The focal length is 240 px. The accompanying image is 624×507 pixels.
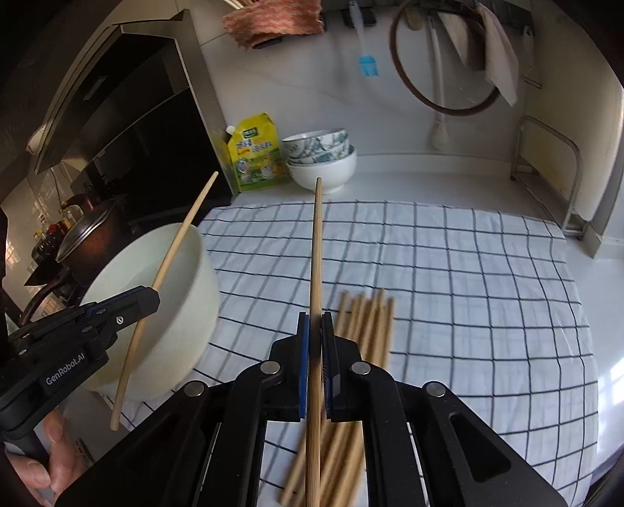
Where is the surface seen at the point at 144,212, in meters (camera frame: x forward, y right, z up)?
(0.623, -0.546, 0.173)

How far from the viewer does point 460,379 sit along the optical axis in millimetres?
174

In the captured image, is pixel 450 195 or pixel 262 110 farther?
pixel 262 110

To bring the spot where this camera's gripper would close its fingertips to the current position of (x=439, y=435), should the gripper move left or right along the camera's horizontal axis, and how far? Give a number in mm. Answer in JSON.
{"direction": "right", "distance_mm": 32}

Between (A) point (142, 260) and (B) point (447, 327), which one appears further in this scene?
(A) point (142, 260)

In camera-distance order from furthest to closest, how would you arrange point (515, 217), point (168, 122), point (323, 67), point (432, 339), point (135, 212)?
1. point (135, 212)
2. point (168, 122)
3. point (323, 67)
4. point (515, 217)
5. point (432, 339)

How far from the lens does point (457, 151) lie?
1.311 feet

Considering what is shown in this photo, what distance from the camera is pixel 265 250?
0.363 metres

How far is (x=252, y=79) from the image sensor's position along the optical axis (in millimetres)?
384

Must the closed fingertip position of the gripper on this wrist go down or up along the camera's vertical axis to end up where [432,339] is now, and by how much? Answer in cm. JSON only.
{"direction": "down", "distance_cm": 3.7}

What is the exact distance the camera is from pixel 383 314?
0.239 metres

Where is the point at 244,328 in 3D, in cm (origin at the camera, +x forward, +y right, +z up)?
(26.9, -8.1, -7.4)

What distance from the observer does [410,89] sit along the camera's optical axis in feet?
0.943

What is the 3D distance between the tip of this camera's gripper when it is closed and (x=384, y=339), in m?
0.121

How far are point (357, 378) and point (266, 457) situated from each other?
16.9cm

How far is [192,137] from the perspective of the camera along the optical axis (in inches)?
16.54

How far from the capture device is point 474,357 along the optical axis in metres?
0.183

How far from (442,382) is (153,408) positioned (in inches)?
12.50

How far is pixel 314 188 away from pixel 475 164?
1.176 ft

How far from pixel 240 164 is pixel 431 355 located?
20.87 inches

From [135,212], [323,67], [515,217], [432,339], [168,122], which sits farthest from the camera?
[135,212]

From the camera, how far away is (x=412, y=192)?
0.402 m

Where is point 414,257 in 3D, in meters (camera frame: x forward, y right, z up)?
(0.290, 0.130, 0.011)

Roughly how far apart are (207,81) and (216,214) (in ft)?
1.039

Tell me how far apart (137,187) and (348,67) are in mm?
650

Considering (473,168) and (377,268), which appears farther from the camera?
(473,168)

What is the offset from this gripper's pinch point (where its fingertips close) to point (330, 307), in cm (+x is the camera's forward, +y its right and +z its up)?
(13.6, 1.8, -1.0)
